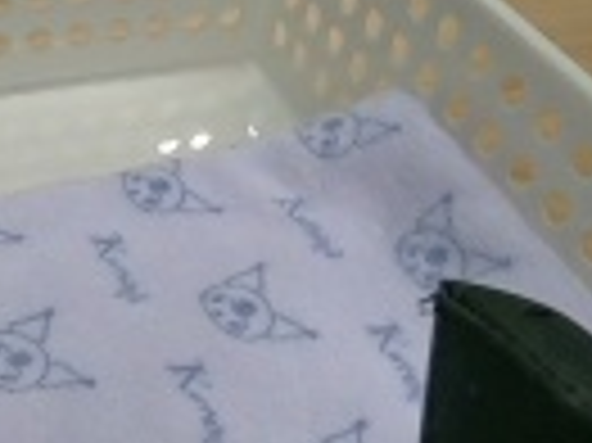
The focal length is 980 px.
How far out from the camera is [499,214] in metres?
0.29

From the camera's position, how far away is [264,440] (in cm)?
22.4

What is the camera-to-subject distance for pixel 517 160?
286 mm

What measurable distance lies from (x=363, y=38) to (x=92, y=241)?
0.12 m

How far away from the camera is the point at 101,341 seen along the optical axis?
23.4 centimetres

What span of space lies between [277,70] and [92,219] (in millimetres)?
132

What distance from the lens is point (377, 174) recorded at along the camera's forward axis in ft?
0.97

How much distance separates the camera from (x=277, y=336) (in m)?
0.25

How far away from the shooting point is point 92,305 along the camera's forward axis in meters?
0.24

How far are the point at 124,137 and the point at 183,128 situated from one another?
0.074 feet

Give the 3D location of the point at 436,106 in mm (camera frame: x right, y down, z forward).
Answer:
(39, -33, 310)

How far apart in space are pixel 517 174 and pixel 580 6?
0.742ft

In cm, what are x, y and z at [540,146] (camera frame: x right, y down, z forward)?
(6.1, -1.9, 27.9)

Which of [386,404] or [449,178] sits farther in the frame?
[449,178]

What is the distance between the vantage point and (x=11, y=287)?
0.24 meters

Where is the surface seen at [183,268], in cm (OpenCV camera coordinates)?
(-3.0, 1.3, 26.0)

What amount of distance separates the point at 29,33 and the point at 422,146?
0.14 metres

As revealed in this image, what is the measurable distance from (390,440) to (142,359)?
6.0 centimetres

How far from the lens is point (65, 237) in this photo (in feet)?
0.85
